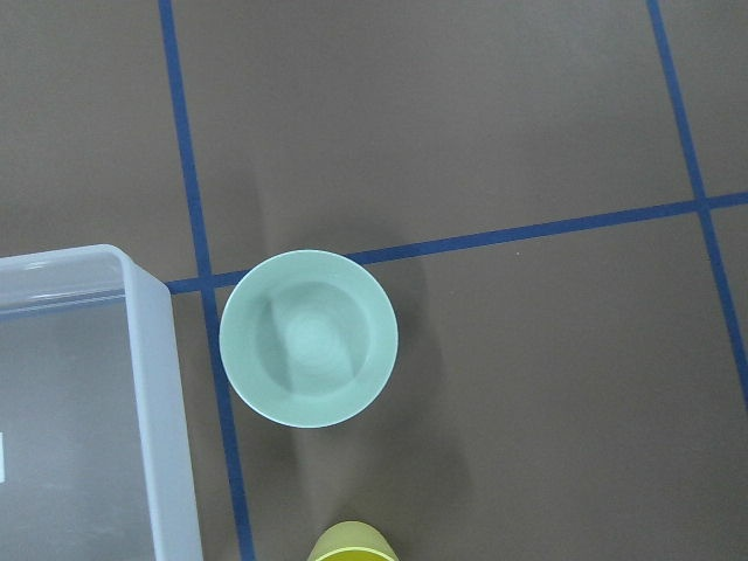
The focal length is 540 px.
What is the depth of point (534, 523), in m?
0.39
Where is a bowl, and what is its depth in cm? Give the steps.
Pixel: (307, 339)
Edges: (309, 250), (309, 428)
Apparent span = 428 - 250 = 178 px
Actual span: about 12.3 cm
Depth = focal length * actual span / apparent span = 540 * 12.3 / 178 = 37.3 cm
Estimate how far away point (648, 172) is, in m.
0.42
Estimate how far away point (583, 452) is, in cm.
39.9
